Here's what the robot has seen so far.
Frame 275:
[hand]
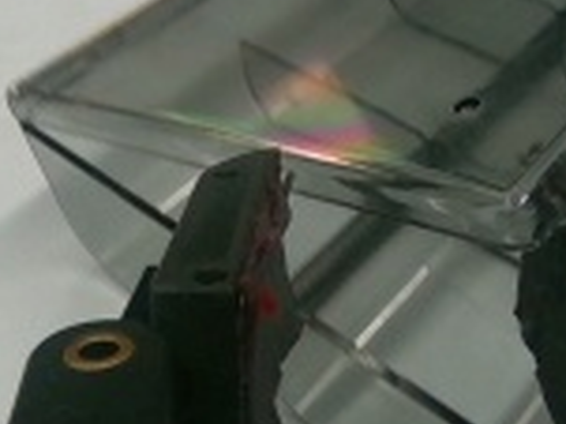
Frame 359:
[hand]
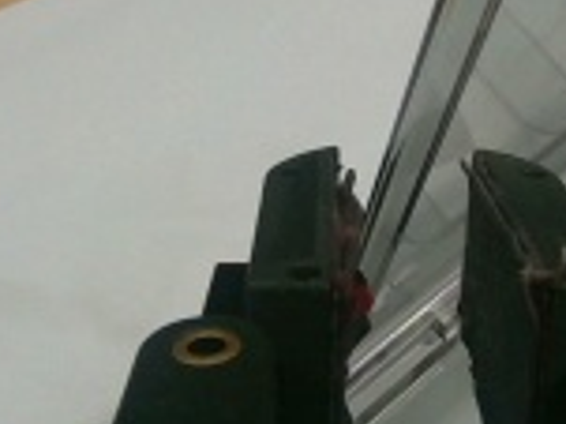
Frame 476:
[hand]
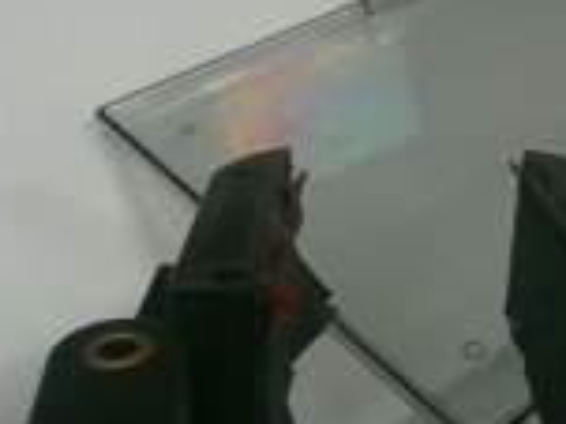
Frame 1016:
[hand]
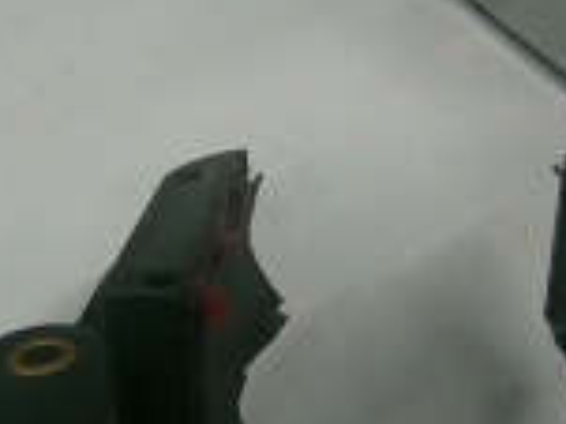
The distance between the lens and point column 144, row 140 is 14.1cm.
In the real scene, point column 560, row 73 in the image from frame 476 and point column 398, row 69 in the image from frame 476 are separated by 4.5cm, point to point.
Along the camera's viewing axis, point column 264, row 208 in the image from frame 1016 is 13.2cm out.
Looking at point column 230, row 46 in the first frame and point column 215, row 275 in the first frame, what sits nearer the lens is point column 215, row 275 in the first frame.
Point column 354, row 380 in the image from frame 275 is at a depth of 12.4cm.
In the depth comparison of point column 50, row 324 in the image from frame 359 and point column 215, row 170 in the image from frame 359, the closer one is point column 50, row 324 in the image from frame 359.
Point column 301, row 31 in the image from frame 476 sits 22.1cm from the camera.
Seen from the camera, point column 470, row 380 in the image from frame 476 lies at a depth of 15.9cm.
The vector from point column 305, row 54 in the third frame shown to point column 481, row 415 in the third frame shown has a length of 10.6cm.
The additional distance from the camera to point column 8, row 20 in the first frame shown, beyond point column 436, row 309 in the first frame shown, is 9.2cm.
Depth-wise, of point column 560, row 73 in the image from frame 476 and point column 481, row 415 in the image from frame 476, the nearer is point column 481, row 415 in the image from frame 476.
